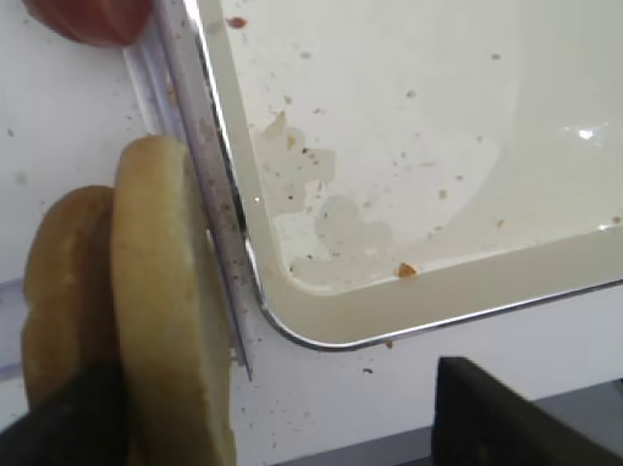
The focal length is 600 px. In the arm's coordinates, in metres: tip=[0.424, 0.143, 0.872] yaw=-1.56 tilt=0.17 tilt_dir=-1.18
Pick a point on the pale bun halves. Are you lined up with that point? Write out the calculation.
Pale bun halves: at (137, 379)
Spot straight below the gripper: (234, 264)
Error right in the image: about -0.028 m
Error up in the image: about 0.006 m, after correcting for the viewing angle (in raw pixels, the point is below the landing spot)
Image right, in the arm's axes = (cos(yaw), sin(yaw)) = (cos(-1.56), sin(-1.56)) = (0.011, -1.000)
Image up, in the arm's axes = (-sin(yaw), cos(yaw)) = (1.000, 0.011)
Move = error right * image right + error up * image up = -0.028 * (0.011, -1.000) + 0.006 * (1.000, 0.011) = (0.006, 0.028) m
Target = tip + move = (0.424, 0.143) + (0.006, 0.028) = (0.430, 0.171) m
Distance to move = sqrt(0.006^2 + 0.028^2) = 0.029 m
Lined up (within 0.02 m)? 0.029 >= 0.02, so no
